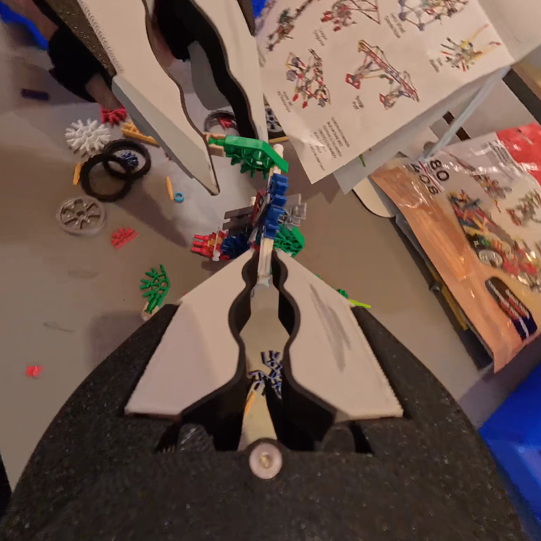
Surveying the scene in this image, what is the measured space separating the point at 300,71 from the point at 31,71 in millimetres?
278

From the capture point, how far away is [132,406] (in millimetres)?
63

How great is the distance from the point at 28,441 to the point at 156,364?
7.87 inches

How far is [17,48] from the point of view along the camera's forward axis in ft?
0.967

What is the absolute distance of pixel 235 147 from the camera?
0.149m

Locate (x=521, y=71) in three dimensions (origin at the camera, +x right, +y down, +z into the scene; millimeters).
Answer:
(173, -136, 200)

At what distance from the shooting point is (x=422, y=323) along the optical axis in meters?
0.287

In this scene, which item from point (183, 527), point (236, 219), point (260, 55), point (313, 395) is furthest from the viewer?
point (260, 55)

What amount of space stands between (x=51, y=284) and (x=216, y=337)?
0.215m

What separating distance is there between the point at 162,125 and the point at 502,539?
0.167 m

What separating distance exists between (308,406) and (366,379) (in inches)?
0.64

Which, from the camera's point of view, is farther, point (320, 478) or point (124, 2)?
point (124, 2)

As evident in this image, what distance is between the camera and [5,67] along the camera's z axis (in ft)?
0.933

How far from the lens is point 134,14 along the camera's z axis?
122mm

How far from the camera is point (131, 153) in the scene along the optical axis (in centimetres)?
27.9

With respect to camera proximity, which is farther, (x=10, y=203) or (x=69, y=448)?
(x=10, y=203)

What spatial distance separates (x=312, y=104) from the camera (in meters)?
0.217

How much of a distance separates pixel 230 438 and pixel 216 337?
0.566 ft

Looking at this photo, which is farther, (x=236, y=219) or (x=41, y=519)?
(x=236, y=219)

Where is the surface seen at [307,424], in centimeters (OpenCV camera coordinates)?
(1.0, 4.1, 7.3)

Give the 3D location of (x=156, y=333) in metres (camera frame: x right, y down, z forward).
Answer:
(-0.034, 0.019, 0.083)

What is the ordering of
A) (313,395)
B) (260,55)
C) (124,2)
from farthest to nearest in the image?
(260,55), (124,2), (313,395)

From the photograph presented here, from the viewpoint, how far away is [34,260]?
0.228 meters
